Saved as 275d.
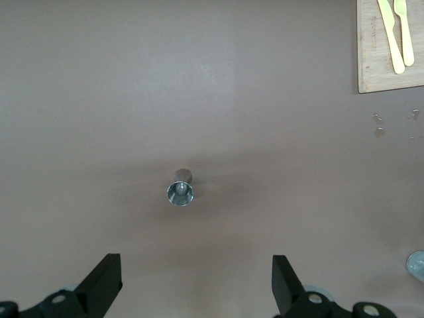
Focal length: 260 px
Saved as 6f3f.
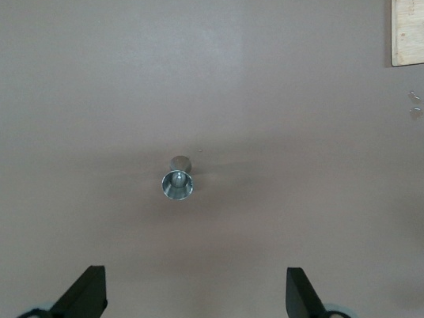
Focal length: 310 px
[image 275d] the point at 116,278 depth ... 15.2 cm
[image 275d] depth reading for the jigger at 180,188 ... 54.5 cm
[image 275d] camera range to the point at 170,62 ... 52.7 cm
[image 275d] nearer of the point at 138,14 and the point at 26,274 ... The point at 138,14
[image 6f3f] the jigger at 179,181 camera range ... 55.0 cm
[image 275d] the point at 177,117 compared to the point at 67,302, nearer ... The point at 67,302
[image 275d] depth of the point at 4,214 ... 56.1 cm
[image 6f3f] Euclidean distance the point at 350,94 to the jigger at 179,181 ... 35.9 cm
